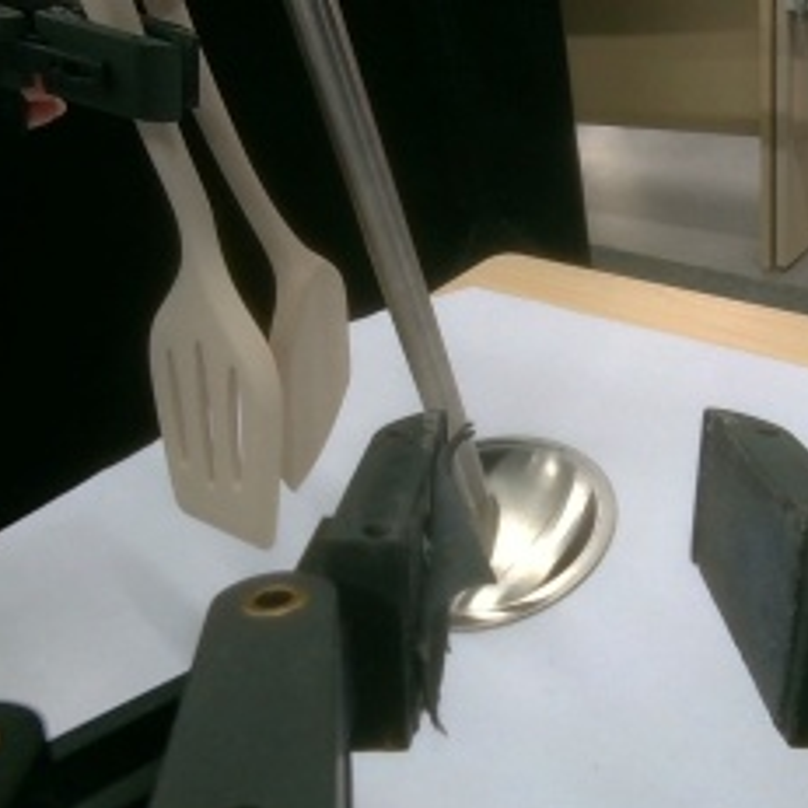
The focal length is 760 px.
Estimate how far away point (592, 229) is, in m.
2.346
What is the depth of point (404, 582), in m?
0.075
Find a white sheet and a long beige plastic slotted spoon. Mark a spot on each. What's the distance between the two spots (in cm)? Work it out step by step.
White sheet: at (613, 743), depth ≈ 30.8 cm
Long beige plastic slotted spoon: at (215, 379), depth ≈ 27.7 cm
Offset in the image plane ≈ 20.9 cm
Depth offset = 30.8 - 27.7 = 3.1 cm
Distance = sqrt(offset in the image plane^2 + depth offset^2) = sqrt(20.9^2 + 3.1^2) = 21.1 cm
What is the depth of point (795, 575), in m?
0.065
